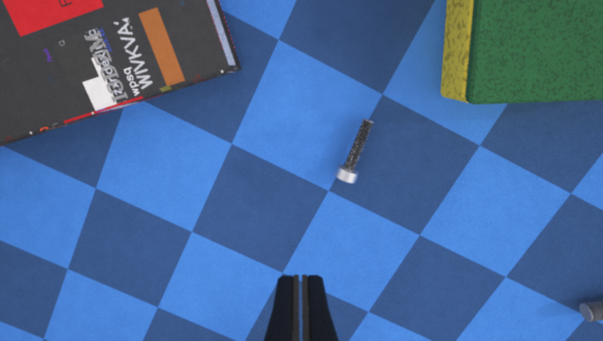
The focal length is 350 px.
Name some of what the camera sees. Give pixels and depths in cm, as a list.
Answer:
- sponge (523,51): 13.3 cm
- bolt (354,154): 17.5 cm

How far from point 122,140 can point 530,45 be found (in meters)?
0.190

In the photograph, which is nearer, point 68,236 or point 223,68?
point 223,68

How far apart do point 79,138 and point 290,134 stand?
111 mm

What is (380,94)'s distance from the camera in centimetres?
17.4

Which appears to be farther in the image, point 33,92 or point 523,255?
point 523,255

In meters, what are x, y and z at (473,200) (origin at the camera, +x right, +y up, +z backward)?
(0.092, -0.016, -0.188)

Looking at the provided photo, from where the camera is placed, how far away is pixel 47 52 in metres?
0.148

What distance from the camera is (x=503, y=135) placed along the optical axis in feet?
0.583

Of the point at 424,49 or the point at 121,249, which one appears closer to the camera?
the point at 424,49

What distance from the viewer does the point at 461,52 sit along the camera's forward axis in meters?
0.146

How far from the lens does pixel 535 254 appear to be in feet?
0.643

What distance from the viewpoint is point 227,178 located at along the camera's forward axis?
18.9 centimetres

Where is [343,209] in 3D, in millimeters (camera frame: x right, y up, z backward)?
(23, -21, -192)

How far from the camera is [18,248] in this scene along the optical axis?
205 millimetres

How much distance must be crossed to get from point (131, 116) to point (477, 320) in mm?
226

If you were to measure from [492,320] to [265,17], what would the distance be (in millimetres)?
211

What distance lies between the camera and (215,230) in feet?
0.650
